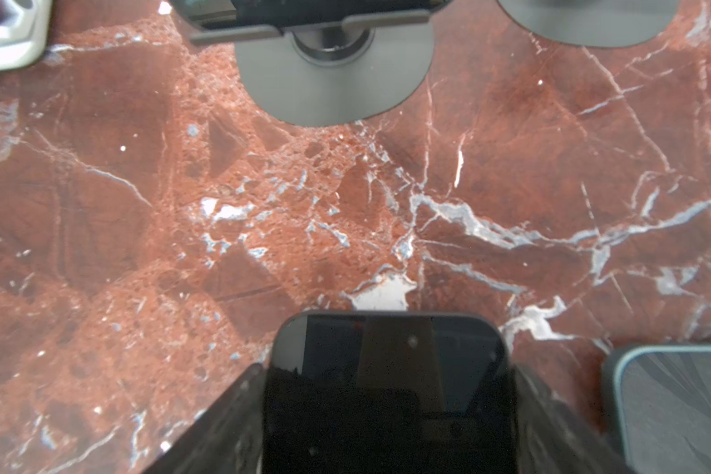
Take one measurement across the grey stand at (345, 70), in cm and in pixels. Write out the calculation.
True size ≈ 7.6 cm
Edges: (248, 91), (432, 53)
Size in the image = √((432 − 248)² + (91 − 53)²) = 188 px
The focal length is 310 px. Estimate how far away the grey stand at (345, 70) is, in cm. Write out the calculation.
Depth = focal length × true size ÷ size in the image = 310 × 7.6 ÷ 188 = 12.5 cm
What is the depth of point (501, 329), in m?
0.102
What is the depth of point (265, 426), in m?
0.087
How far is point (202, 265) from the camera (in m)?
0.108
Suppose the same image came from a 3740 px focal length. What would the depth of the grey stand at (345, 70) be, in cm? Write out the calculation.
Depth = focal length × true size ÷ size in the image = 3740 × 7.6 ÷ 188 = 151.2 cm
